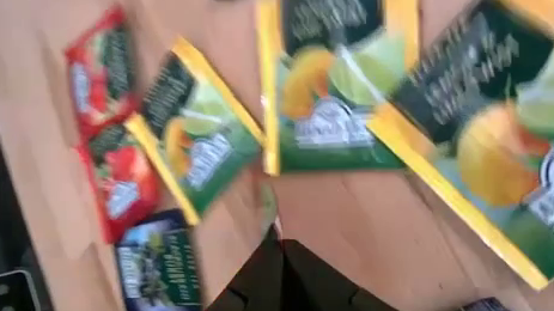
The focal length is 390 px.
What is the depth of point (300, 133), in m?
0.164
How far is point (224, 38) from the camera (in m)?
0.189
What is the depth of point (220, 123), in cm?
19.1
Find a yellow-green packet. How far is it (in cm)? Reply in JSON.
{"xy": [192, 126], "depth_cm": 20.3}
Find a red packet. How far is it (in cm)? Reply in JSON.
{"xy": [123, 175], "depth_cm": 24.3}
